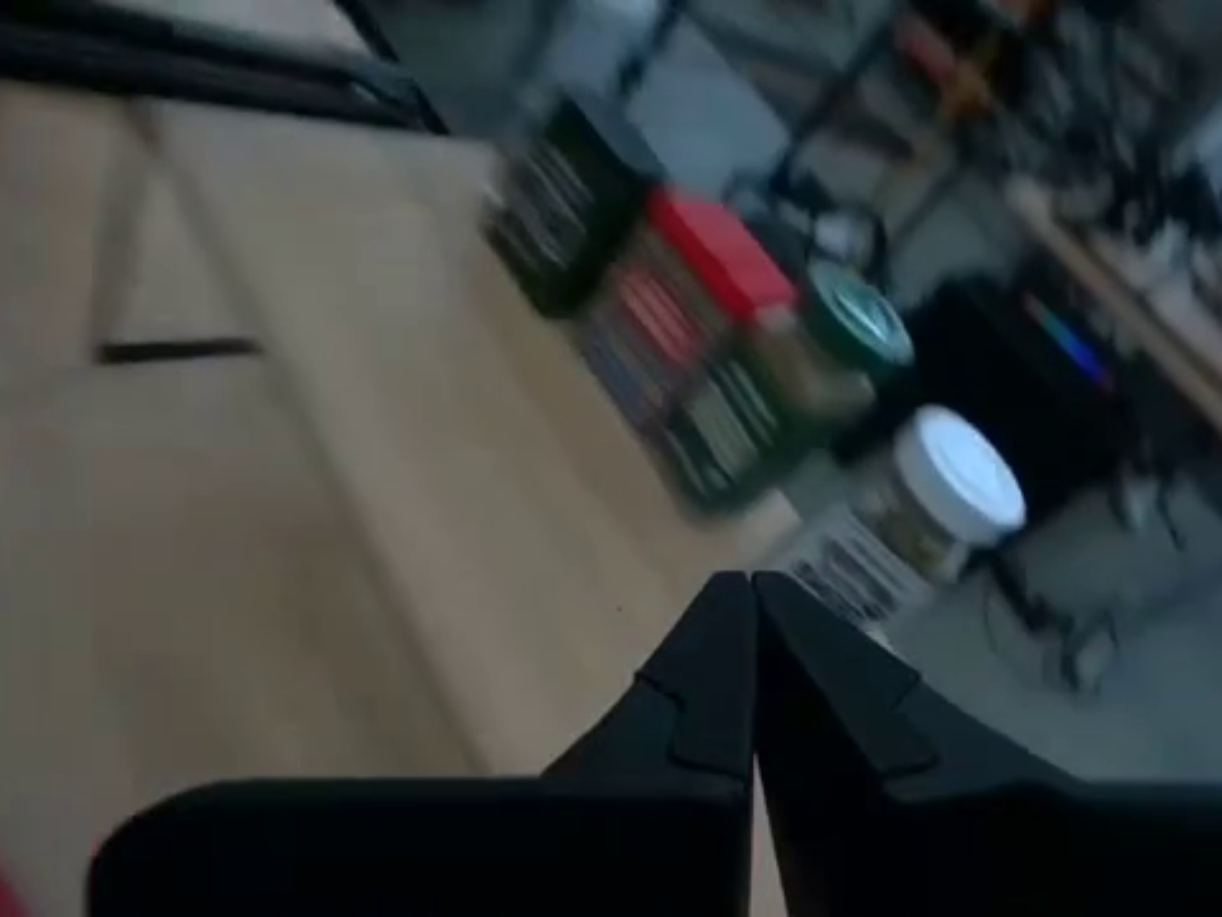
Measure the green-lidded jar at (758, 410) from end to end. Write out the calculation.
Real size ≈ 10.9 cm
Edge pixels: (675, 485), (885, 296)
Size in pixels = sqrt((885 - 675)^2 + (485 - 296)^2) = 283 px
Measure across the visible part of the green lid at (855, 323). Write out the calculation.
Real size ≈ 4.5 cm
Edge pixels: (811, 279), (901, 369)
Size in pixels = sqrt((901 - 811)^2 + (369 - 279)^2) = 127 px
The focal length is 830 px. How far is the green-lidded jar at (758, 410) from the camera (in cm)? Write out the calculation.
Distance from the camera = focal length * real size / size in pixels = 830 * 10.9 / 283 = 32.0 cm
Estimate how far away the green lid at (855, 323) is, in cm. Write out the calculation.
Distance from the camera = focal length * real size / size in pixels = 830 * 4.5 / 127 = 29.4 cm
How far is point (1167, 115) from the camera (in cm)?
272.0
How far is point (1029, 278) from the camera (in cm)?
223.1
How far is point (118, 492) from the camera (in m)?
0.372
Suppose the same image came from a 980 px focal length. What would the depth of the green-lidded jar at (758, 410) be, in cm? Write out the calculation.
Distance from the camera = focal length * real size / size in pixels = 980 * 10.9 / 283 = 37.7 cm
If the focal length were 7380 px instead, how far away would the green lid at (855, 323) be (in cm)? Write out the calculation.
Distance from the camera = focal length * real size / size in pixels = 7380 * 4.5 / 127 = 261.5 cm
